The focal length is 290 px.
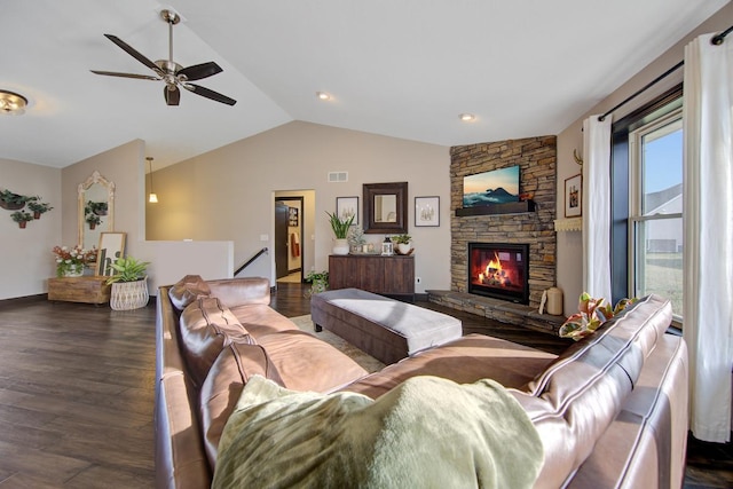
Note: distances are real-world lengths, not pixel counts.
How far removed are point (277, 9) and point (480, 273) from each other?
165 inches

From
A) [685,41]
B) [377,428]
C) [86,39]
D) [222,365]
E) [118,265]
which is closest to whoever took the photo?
[377,428]

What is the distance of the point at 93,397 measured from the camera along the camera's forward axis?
2043 millimetres

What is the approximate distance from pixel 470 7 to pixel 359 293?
2.78 meters

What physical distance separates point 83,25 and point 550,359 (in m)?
4.90

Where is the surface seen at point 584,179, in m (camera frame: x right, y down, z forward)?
(2.14, -0.64, 2.85)

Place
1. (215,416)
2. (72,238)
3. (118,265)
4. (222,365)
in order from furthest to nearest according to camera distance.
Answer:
1. (72,238)
2. (118,265)
3. (222,365)
4. (215,416)

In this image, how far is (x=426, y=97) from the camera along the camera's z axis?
11.5ft

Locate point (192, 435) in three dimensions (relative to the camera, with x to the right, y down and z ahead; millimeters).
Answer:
(-421, 464, 707)

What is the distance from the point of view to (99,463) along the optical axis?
1.49 m

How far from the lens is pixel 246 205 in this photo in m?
6.13

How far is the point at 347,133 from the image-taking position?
5.53 meters

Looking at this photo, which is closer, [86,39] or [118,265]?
[86,39]

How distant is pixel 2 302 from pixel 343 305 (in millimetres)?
6115

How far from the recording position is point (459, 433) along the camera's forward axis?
44 centimetres

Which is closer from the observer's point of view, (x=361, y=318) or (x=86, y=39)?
(x=361, y=318)

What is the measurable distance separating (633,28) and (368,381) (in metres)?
2.83

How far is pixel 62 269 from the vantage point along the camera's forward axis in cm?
507

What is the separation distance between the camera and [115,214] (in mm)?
5160

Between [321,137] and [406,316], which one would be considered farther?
[321,137]

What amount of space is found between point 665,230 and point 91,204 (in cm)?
802

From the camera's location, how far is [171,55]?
3014mm

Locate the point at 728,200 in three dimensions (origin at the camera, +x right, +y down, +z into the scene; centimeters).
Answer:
(201, -24, 162)
